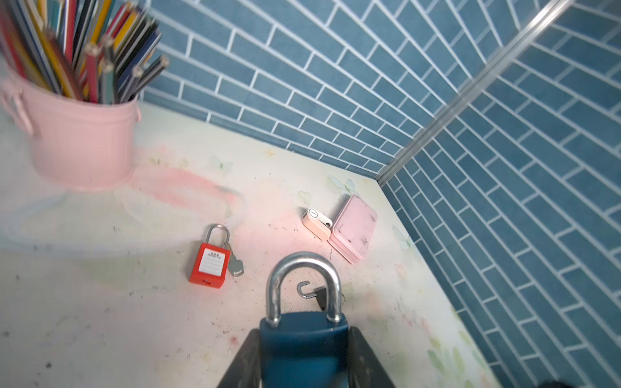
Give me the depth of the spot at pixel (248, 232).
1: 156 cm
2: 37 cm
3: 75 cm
2
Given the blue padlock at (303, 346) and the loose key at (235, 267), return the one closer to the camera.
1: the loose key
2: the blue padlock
2
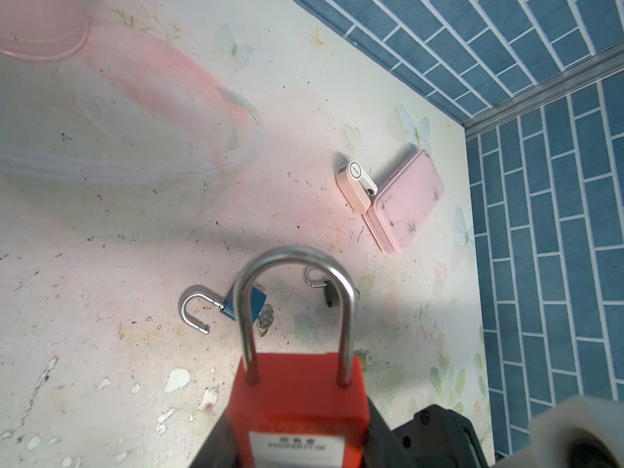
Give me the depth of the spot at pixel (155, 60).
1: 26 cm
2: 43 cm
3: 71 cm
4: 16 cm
1
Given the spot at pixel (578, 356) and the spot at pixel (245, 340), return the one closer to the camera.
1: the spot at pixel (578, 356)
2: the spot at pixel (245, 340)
2
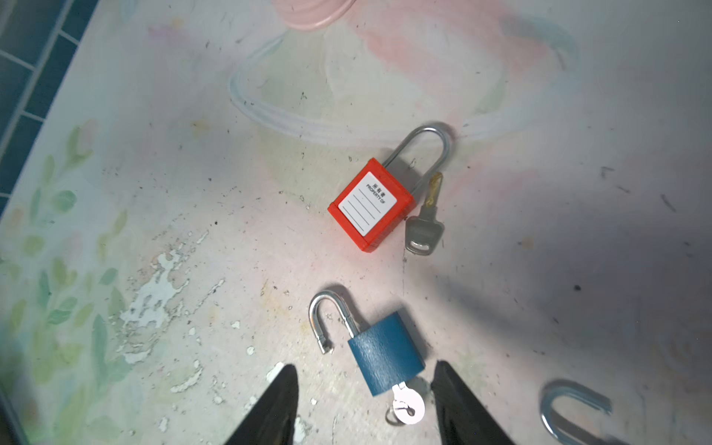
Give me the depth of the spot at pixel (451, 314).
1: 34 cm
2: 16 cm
2
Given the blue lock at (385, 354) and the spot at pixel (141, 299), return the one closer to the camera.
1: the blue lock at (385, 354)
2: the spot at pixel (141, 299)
1
